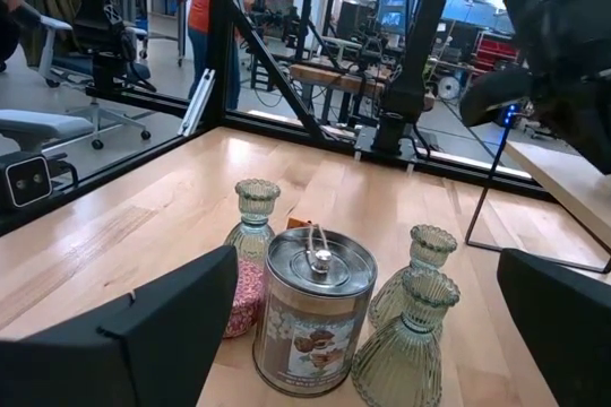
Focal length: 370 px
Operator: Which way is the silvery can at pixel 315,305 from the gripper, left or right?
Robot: Left.
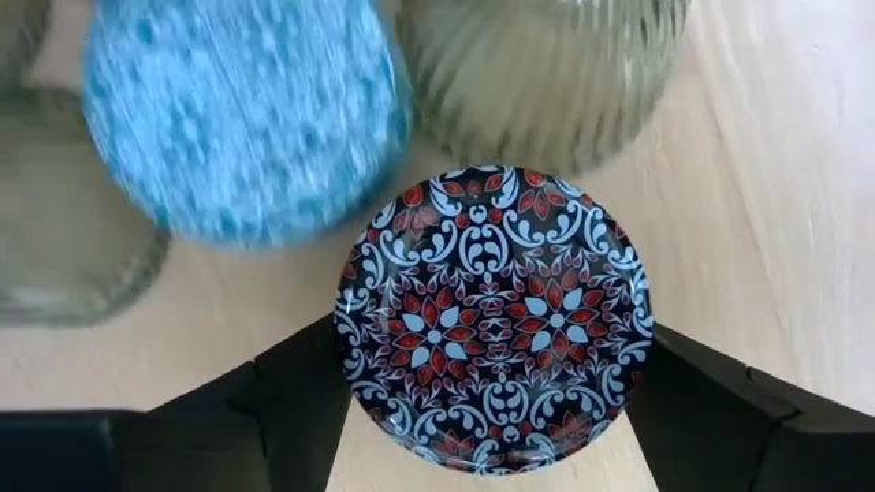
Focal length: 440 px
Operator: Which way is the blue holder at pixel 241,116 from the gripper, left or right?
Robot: Left.
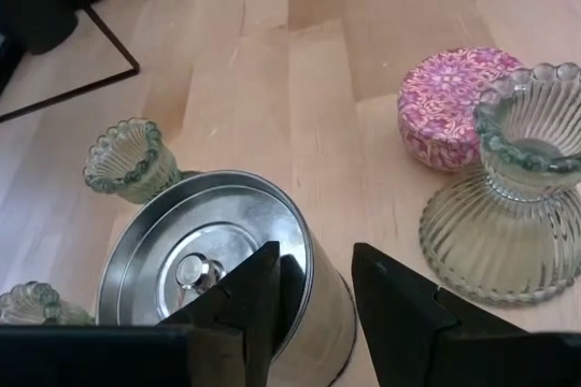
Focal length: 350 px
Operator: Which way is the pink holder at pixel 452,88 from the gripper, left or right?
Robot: Right.
